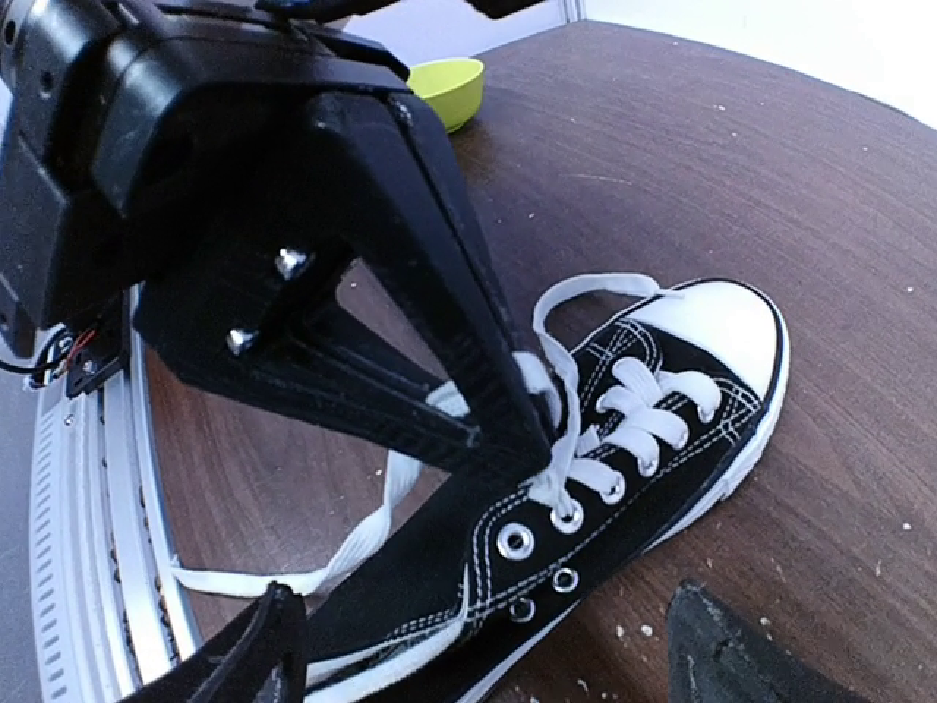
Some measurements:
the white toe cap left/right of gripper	right
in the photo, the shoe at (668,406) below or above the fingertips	above
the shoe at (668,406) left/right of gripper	right
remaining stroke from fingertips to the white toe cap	4.5 inches
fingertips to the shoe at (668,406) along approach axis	2.8 inches
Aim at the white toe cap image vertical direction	up
